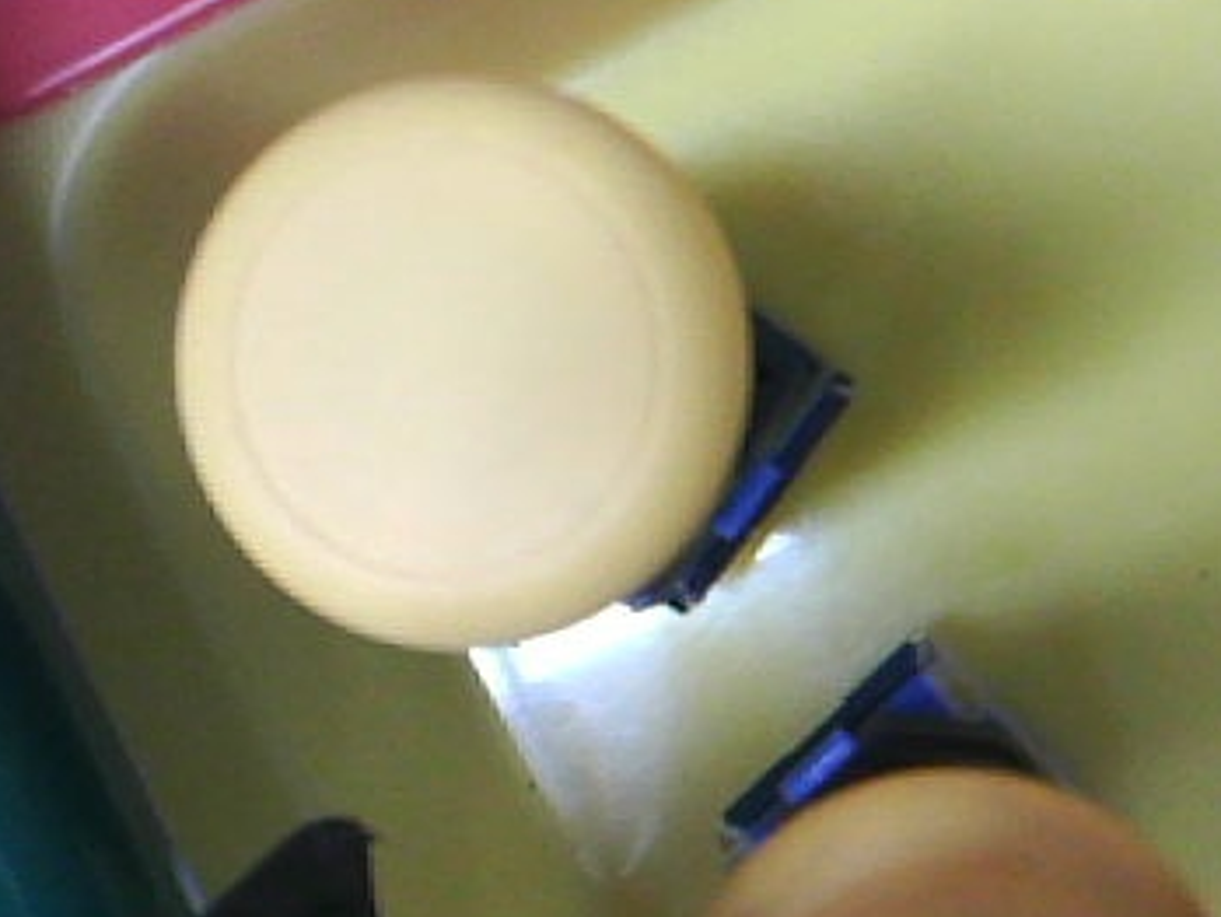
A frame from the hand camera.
The span of the yellow button at column 467, row 330 from edge to edge is 1.5 inches.
From the lens, the yellow button at column 467, row 330 is about 4.5 inches away.
